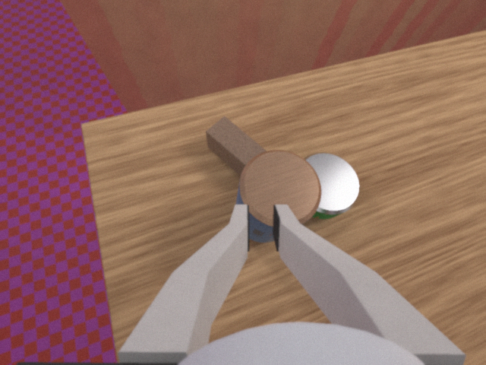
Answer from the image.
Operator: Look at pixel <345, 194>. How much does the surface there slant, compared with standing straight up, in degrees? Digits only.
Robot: 90
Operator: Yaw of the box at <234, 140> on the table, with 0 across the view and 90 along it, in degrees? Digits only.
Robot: 43
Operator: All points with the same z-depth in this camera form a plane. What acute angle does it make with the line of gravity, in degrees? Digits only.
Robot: 68
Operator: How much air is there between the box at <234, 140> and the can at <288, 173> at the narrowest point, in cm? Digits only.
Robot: 0.4
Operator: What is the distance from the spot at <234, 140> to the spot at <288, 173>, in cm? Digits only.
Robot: 11.1
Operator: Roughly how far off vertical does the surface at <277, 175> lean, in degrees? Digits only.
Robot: 90
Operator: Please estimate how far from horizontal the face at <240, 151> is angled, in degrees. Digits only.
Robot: 0
